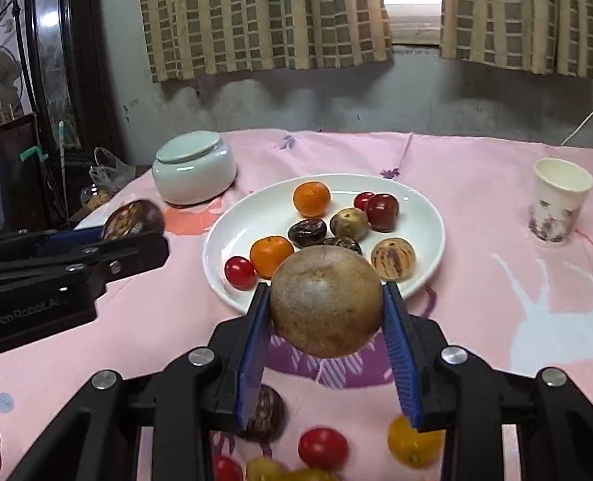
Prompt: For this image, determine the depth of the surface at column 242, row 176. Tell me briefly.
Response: 54.7 centimetres, roughly.

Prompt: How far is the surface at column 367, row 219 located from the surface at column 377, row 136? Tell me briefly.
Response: About 28.1 centimetres.

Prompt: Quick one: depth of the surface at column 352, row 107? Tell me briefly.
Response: About 104.6 centimetres.

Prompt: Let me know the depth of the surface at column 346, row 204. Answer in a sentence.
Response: It's 42.9 centimetres away.

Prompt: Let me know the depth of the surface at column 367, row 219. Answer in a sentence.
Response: It's 36.9 centimetres away.

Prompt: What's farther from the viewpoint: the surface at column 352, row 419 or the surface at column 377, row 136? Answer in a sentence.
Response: The surface at column 377, row 136 sits farther back.

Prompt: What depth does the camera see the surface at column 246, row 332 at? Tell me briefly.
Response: 9.3 centimetres.

